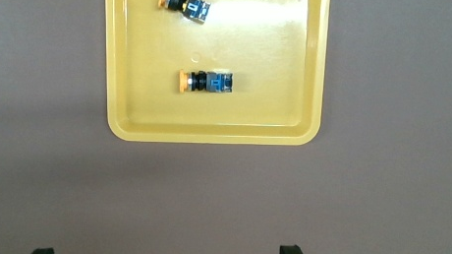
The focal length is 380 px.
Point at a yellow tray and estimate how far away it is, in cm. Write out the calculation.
Position in the image: (263, 30)
Endpoints: (107, 53), (324, 57)
Size in pixels = √((324 − 107)² + (57 − 53)²) = 217 px
True size ≈ 33.2 cm
Distance = focal length × true size / size in pixels = 380 × 33.2 / 217 = 58.1 cm
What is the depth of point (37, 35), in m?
0.607
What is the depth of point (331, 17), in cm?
58.6
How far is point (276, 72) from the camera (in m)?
0.605
